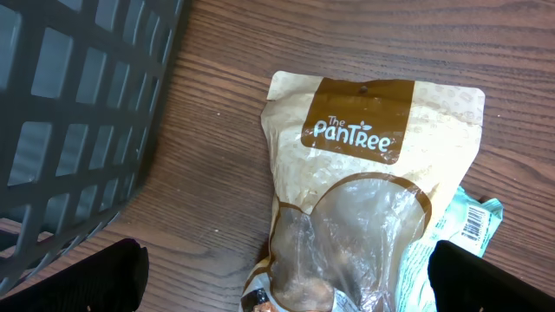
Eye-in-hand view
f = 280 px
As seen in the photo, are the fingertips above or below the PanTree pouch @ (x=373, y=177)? below
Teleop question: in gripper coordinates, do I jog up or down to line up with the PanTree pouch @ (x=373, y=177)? down
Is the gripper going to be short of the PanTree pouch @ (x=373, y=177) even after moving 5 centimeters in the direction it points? yes
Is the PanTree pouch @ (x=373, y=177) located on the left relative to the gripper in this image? no
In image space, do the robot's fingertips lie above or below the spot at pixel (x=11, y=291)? above
